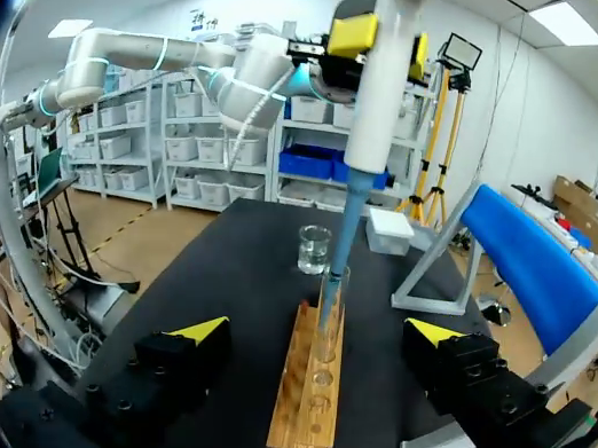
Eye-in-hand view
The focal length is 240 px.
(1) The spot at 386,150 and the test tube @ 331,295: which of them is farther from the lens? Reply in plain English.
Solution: Looking at the spot at 386,150 and the test tube @ 331,295, the one further back is the test tube @ 331,295.
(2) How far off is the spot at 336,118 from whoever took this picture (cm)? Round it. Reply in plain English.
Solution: In camera coordinates, the spot at 336,118 has a depth of 161 centimeters.
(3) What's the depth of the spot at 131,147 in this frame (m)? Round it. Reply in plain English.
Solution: Seen from the camera, the spot at 131,147 lies at a depth of 2.65 meters.
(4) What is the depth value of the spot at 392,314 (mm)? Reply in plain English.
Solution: The distance from the camera to the spot at 392,314 is 398 millimeters.
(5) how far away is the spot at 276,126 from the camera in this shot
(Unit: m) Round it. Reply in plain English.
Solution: The z-distance from the camera to the spot at 276,126 is 1.78 meters.
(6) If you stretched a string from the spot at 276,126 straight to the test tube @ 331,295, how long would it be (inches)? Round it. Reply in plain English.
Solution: The distance of the spot at 276,126 from the test tube @ 331,295 is about 71 inches.
